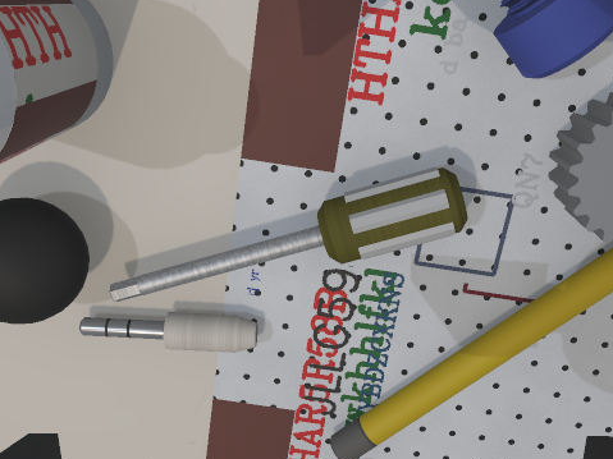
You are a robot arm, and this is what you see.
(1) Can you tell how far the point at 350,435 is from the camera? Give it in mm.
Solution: The point at 350,435 sits about 247 mm away.
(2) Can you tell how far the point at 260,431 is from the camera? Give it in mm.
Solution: The point at 260,431 sits about 259 mm away.
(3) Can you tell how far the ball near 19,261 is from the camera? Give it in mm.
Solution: The ball near 19,261 sits about 201 mm away.
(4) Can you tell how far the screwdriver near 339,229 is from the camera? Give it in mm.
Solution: The screwdriver near 339,229 sits about 210 mm away.
